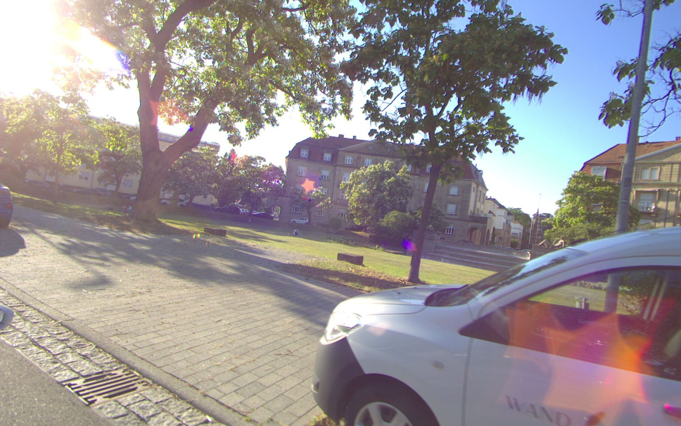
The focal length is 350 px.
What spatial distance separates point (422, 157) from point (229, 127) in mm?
8502

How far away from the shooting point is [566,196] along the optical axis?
2021 inches

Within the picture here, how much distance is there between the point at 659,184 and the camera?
54869mm

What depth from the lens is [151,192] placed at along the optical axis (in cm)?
1421

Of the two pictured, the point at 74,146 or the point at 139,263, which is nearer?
the point at 139,263

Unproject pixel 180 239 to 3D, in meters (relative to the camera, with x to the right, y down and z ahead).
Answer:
(-5.48, 0.56, 11.86)

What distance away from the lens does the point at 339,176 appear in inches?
3142

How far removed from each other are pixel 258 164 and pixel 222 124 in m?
47.8

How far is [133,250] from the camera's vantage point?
8878 mm

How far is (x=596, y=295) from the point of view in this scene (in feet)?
5.70

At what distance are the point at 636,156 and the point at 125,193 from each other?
8693 centimetres

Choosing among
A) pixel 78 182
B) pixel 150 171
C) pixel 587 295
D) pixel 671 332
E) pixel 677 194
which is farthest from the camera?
pixel 78 182

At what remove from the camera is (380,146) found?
10095 millimetres

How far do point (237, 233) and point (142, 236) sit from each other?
2160 centimetres

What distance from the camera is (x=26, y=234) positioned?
9188 mm

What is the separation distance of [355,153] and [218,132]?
6792 cm

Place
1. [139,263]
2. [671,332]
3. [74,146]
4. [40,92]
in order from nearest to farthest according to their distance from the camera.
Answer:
[671,332] → [139,263] → [40,92] → [74,146]

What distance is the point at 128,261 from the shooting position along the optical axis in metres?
7.49

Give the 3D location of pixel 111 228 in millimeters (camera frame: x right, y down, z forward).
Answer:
(-8292, 205, 12582)

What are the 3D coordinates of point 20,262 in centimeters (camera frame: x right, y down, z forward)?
(-590, 70, 642)

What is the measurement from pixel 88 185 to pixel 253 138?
70951mm

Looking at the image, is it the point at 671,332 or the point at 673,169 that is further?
the point at 673,169

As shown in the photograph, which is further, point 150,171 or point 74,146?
point 74,146
